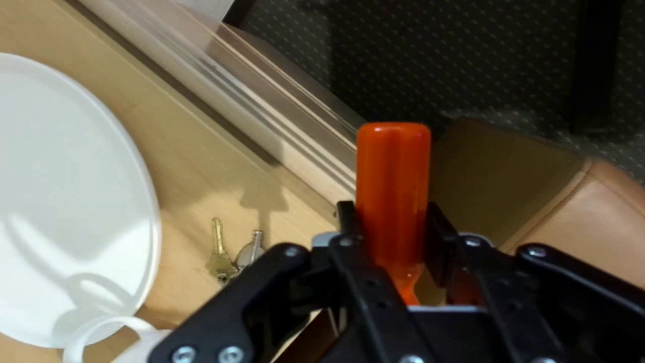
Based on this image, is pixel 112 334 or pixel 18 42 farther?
pixel 112 334

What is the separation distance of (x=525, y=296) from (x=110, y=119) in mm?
288

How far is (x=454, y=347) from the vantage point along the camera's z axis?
8.4cm

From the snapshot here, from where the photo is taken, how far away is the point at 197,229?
0.304 meters

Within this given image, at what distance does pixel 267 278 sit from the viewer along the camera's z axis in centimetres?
10.5

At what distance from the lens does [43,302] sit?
0.361 metres

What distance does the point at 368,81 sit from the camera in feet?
3.044

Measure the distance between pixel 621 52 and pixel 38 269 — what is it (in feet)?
3.549

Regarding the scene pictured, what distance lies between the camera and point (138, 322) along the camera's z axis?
329 millimetres

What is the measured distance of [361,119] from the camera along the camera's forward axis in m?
0.854

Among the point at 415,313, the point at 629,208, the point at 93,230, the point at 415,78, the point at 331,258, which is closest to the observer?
the point at 415,313

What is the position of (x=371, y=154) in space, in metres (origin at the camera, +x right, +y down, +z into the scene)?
(0.020, -0.012, 0.152)

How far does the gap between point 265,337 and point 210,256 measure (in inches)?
8.70

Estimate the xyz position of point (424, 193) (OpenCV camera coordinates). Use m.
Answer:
(0.043, 0.004, 0.156)

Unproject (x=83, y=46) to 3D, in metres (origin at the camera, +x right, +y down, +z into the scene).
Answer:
(-0.186, -0.106, 0.287)

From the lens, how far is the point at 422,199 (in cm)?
15.5

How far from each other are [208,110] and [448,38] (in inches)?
29.01

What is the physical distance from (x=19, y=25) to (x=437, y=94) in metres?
0.802

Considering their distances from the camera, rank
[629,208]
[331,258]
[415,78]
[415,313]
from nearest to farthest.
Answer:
1. [415,313]
2. [331,258]
3. [629,208]
4. [415,78]

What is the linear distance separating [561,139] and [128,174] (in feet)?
3.006

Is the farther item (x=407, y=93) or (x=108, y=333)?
(x=407, y=93)

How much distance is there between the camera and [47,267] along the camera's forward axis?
0.347m

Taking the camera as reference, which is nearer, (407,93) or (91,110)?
(91,110)
